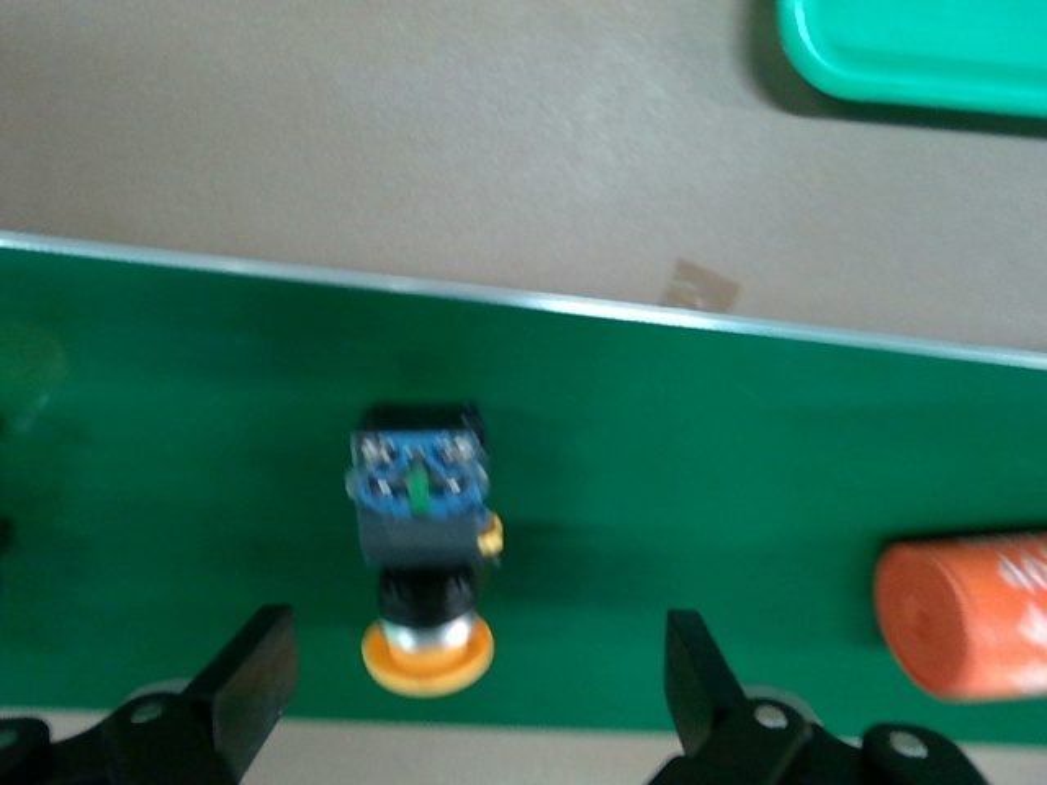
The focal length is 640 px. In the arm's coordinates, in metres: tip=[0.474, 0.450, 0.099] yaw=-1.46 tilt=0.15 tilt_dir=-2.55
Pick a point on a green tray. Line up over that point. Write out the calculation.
Green tray: at (916, 49)
Going straight down, the gripper lands at: (485, 606)
Error right in the picture: about 0.168 m
Error up in the picture: about 0.164 m
Picture right, in the arm's axes = (cos(yaw), sin(yaw)) = (cos(-1.46), sin(-1.46)) = (0.111, -0.994)
Picture up, in the arm's axes = (-sin(yaw), cos(yaw)) = (0.994, 0.111)
Move = error right * picture right + error up * picture up = 0.168 * (0.111, -0.994) + 0.164 * (0.994, 0.111) = (0.182, -0.149) m
Goal = tip + move = (0.474, 0.450) + (0.182, -0.149) = (0.656, 0.301) m
Length of the move = sqrt(0.182^2 + (-0.149)^2) = 0.235 m
Lined up already (within 0.02 m)? 0.235 >= 0.02, so no
